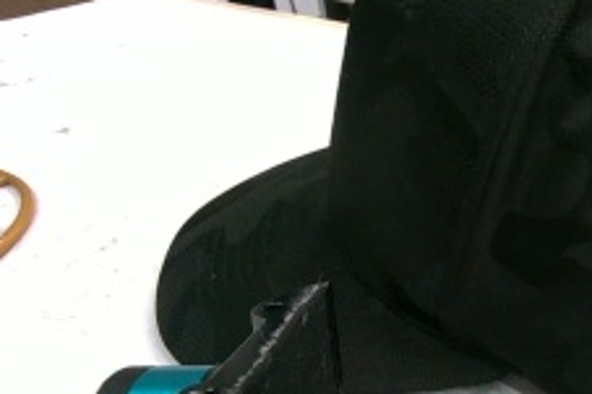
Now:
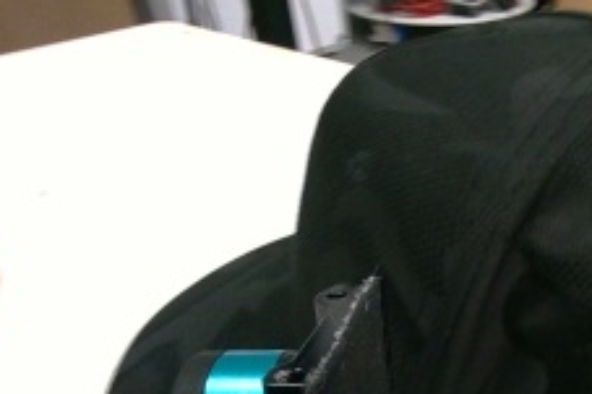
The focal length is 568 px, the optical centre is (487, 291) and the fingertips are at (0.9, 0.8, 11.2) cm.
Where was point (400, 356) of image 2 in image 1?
[459, 163]
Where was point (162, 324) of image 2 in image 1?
[203, 219]
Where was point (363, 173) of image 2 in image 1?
[414, 13]
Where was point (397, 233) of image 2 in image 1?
[454, 54]
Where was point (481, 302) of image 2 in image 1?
[533, 99]
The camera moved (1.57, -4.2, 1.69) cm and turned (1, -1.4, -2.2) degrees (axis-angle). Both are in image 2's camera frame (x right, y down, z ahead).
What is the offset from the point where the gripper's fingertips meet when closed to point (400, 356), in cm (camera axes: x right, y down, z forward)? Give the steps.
In image 1: (459, 163)
Lens distortion: small
Without the rotation = (459, 163) rotated by (-1, 1.4, 2.2) degrees = (478, 173)
Shift in y = 173 − 356 = -183 px
Pixels from centre = 173 − 291 = -118 px
Depth = (focal length × move down − pixels from centre × move ahead) ÷ shift = (568 × (-4.2) − (-118) × 1.69) ÷ (-183) = (-2385.6 − (-199.42)) ÷ (-183) = -2186.18 ÷ (-183) = 11.9 cm
Right of the camera = (x − centre x) × depth ÷ focal length = (400 − 487) × 11.9 ÷ 568 = -1.8 cm
Down from the camera = (y − centre y) × depth ÷ focal length = (356 − 291) × 11.9 ÷ 568 = 1.4 cm
From the fingertips = (right, down, depth) − fingertips = (-1.8, 1.4, 11.9) − (0.9, 0.8, 11.2) = (-2.7, 0.6, 0.7) cm
If I closed now, would that point be between the fingertips? maybe
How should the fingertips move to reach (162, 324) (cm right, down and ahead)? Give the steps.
In image 1: (203, 219)
Lens distortion: small
Without the rotation = (203, 219) rotated by (-1, 1.4, 2.2) degrees = (223, 219)
Shift in y = 219 − 324 = -105 px
Pixels from centre = 219 − 291 = -72 px
Depth = (focal length × move down − pixels from centre × move ahead) ÷ shift = (568 × (-4.2) − (-72) × 1.69) ÷ (-105) = (-2385.6 − (-121.68)) ÷ (-105) = -2263.92 ÷ (-105) = 21.6 cm
Right of the camera = (x − centre x) × depth ÷ focal length = (162 − 487) × 21.6 ÷ 568 = -12.4 cm
Down from the camera = (y − centre y) × depth ÷ focal length = (324 − 291) × 21.6 ÷ 568 = 1.3 cm
From the fingertips = (right, down, depth) − fingertips = (-12.4, 1.3, 21.6) − (0.9, 0.8, 11.2) = (-13.3, 0.5, 10.4) cm
If I closed now, would that point be between the fingertips? no
